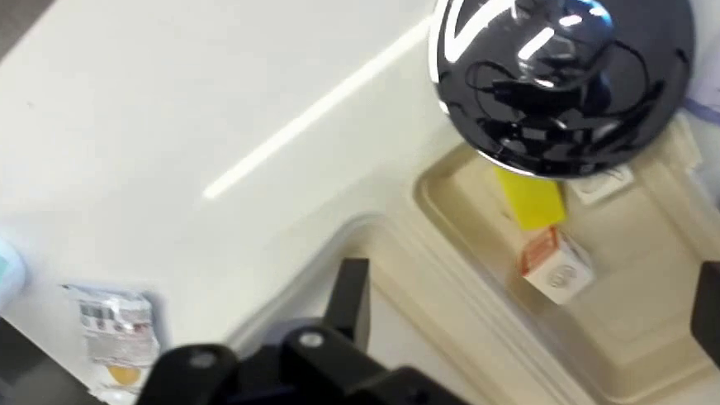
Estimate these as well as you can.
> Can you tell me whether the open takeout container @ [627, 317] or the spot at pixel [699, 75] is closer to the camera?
the spot at pixel [699, 75]
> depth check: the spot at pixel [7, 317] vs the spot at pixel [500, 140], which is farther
the spot at pixel [7, 317]
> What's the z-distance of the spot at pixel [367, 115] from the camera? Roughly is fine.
36cm
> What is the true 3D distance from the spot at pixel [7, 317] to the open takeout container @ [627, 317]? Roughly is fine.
46cm
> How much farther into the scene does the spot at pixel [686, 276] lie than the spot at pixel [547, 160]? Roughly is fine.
6cm
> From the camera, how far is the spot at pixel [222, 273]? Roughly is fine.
43cm
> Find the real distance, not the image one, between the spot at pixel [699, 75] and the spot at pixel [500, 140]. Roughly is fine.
12cm
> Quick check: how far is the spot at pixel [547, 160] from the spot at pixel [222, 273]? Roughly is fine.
24cm
